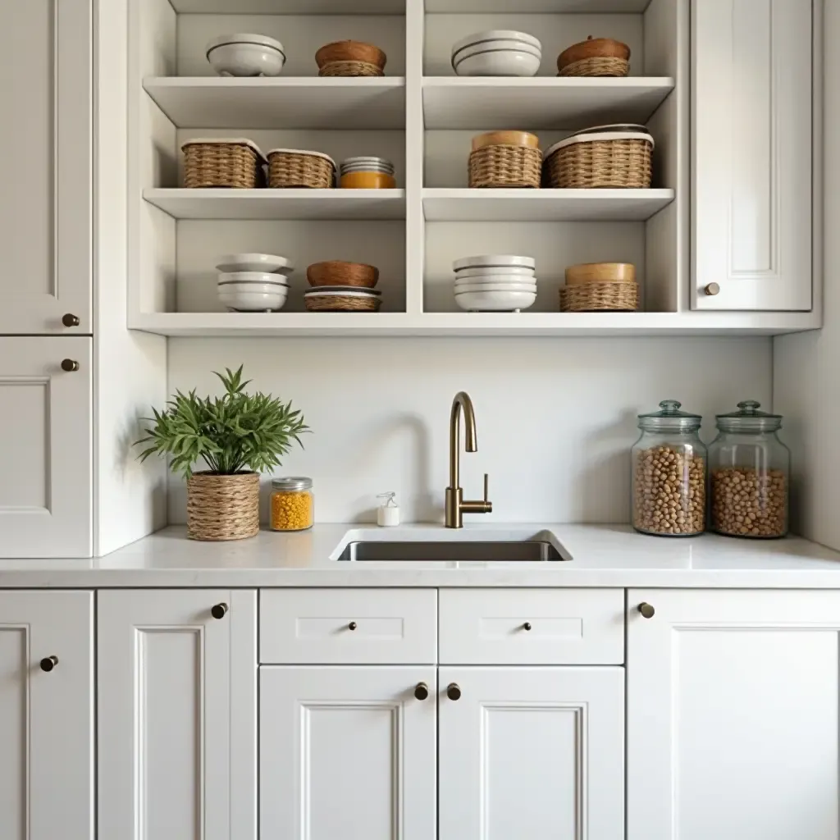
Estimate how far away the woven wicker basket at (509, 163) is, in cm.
184.5
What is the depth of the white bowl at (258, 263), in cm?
184.3
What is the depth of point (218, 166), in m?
1.853
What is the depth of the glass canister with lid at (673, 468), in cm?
192.7
